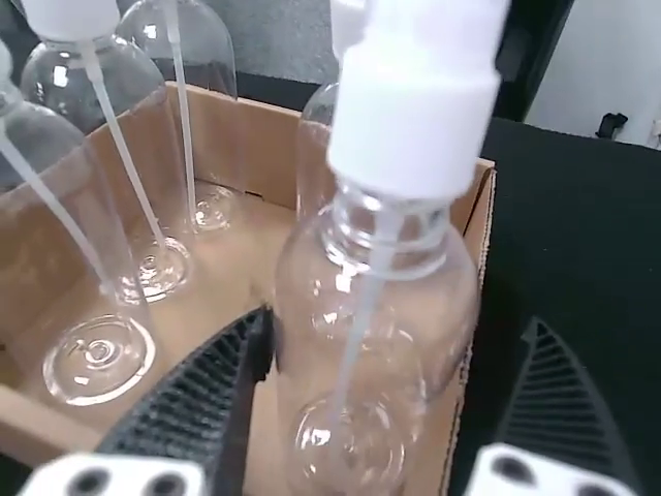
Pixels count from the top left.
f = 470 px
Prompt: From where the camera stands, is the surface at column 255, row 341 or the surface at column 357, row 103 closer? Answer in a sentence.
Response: The surface at column 357, row 103 is closer to the camera.

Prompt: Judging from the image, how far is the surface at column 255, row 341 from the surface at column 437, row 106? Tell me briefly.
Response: roughly 6.6 cm

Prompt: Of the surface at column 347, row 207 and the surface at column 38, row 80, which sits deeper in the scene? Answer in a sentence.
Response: The more distant is the surface at column 38, row 80.

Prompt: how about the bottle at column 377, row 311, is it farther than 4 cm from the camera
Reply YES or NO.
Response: YES

